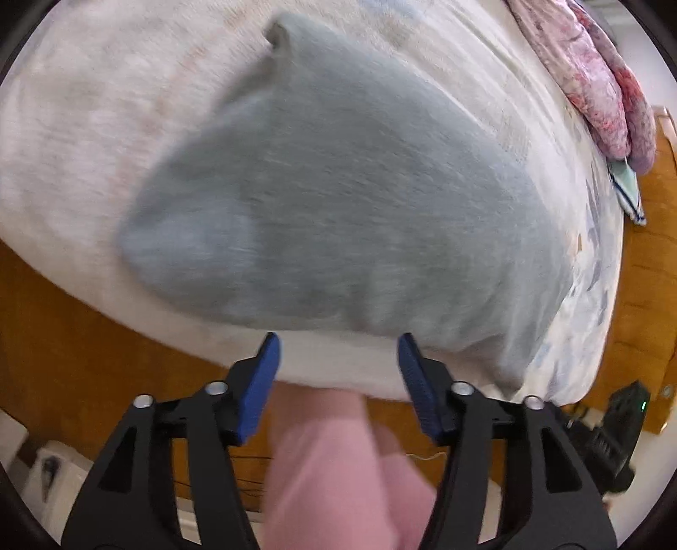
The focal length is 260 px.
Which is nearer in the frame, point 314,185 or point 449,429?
point 449,429

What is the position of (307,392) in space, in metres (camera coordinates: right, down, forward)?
(-0.024, 0.095, 0.187)

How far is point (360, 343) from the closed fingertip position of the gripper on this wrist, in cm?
5.3

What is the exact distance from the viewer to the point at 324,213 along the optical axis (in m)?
0.13

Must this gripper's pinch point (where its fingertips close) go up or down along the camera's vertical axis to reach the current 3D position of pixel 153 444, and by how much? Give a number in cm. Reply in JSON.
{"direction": "down", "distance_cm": 1.8}

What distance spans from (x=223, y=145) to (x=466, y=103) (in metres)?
0.21

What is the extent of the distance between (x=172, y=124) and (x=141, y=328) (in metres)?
0.13

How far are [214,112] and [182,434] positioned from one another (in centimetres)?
16.7

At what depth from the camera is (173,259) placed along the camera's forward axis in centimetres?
12.2

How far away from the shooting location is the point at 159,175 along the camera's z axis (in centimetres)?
11.8

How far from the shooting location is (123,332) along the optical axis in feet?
1.97

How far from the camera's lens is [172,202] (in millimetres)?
121

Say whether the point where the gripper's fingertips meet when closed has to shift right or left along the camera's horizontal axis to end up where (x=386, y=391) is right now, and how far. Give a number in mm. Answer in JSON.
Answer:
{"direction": "right", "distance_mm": 41}

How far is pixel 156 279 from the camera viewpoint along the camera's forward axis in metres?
0.12

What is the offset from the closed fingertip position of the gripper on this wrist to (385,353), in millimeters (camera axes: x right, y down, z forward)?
(36, 28, 58)

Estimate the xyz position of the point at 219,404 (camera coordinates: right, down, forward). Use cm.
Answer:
(-4.0, 4.5, 7.2)

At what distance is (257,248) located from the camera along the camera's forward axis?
5.28 inches

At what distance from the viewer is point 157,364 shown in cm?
65.3

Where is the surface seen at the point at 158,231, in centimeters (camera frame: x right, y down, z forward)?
(-10.1, -2.3, 11.9)

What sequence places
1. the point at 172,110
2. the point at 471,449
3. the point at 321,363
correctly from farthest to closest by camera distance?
the point at 321,363 > the point at 172,110 > the point at 471,449

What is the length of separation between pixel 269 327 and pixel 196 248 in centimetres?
6.6

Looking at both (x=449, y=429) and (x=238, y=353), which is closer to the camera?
(x=449, y=429)

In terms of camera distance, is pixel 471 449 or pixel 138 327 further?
pixel 138 327

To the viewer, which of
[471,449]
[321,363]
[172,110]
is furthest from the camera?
[321,363]

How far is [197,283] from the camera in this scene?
0.428 feet

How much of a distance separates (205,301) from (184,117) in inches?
4.55

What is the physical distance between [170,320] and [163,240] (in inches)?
1.97
